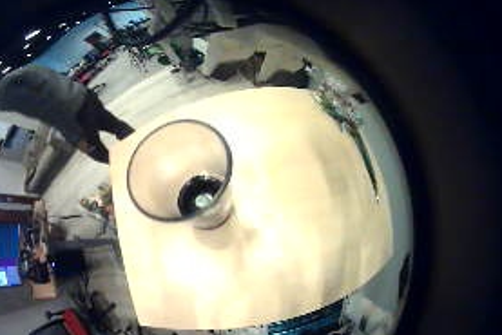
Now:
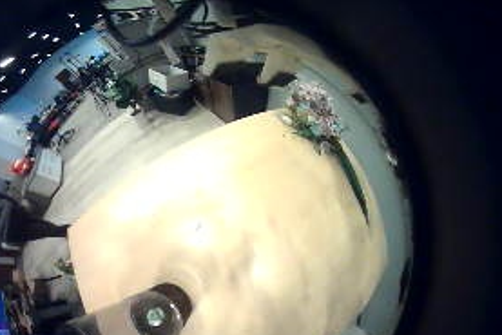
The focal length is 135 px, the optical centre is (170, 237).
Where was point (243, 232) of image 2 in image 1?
[278, 158]
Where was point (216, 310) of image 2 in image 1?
[251, 216]
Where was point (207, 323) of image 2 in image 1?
[242, 227]
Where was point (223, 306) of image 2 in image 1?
[258, 213]
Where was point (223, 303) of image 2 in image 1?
[258, 210]
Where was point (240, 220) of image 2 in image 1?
[276, 149]
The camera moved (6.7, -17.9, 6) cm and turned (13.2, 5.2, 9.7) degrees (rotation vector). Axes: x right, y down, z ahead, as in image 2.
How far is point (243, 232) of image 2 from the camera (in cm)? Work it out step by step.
In image 1: (278, 158)
Lens distortion: too large to triangulate
Estimated depth: about 28.4 cm
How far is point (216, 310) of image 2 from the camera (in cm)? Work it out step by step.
In image 1: (251, 216)
Lens distortion: too large to triangulate
Estimated depth: about 28.0 cm
